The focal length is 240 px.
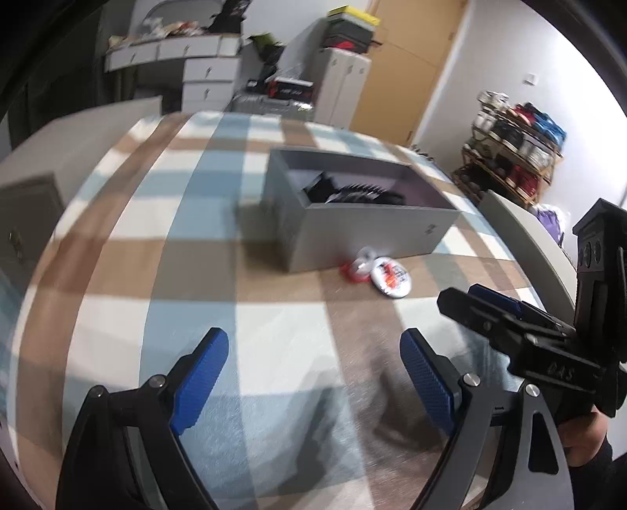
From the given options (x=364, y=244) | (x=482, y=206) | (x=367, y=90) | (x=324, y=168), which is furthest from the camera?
(x=367, y=90)

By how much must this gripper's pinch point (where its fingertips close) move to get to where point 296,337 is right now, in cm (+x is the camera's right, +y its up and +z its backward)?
(-1.1, -1.0, -2.2)

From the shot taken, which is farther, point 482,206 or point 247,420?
point 482,206

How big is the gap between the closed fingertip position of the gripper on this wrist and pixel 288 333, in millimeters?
29

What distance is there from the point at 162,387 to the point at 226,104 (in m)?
1.661

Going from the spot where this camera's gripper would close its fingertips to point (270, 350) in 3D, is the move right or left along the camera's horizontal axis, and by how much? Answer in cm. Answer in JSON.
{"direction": "left", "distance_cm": 2.7}

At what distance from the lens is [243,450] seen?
0.097 metres

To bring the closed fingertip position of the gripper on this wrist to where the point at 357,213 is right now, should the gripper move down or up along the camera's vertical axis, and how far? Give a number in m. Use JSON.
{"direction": "up", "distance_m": 0.073}

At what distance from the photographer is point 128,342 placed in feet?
0.374

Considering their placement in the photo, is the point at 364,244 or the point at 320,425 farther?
the point at 364,244

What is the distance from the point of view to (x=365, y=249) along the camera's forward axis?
19.1cm

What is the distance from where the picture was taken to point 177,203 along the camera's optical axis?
0.207 metres

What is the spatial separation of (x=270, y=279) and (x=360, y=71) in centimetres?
162.6

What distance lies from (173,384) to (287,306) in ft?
0.345

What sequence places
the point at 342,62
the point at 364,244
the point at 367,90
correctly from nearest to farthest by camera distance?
1. the point at 364,244
2. the point at 342,62
3. the point at 367,90

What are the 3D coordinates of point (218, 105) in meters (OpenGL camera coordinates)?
(-0.614, 1.042, -1.199)

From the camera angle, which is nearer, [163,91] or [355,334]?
[355,334]

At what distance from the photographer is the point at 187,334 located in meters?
0.133

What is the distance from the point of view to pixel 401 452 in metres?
0.112

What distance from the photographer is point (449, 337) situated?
184 mm

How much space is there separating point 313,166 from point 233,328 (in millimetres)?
170

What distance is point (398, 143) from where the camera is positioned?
214.0 cm

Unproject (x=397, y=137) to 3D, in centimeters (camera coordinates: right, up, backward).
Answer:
(85.2, 131.8, -208.7)

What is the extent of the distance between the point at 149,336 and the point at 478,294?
26.8 cm

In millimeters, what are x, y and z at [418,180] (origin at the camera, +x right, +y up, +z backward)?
(128, 107, -262)

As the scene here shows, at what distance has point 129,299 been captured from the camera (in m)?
0.132

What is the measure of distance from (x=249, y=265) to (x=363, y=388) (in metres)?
0.122
